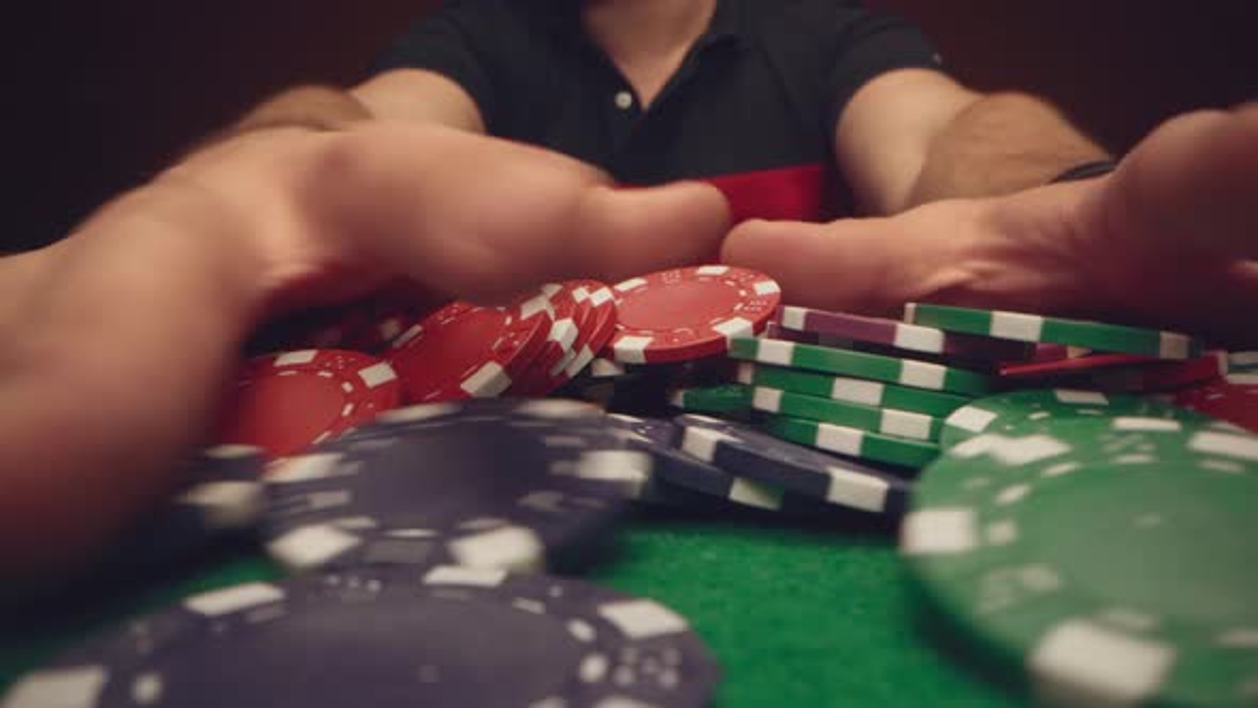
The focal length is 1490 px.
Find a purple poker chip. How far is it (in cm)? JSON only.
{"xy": [898, 335], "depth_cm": 19.8}
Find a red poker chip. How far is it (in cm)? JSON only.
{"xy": [1122, 372], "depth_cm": 19.9}
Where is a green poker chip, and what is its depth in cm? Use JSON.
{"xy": [1054, 331], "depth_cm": 18.5}
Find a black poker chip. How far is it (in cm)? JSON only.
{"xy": [455, 489], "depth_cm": 17.1}
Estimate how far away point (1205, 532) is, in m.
0.147
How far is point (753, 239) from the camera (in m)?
0.236
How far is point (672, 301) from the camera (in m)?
0.233
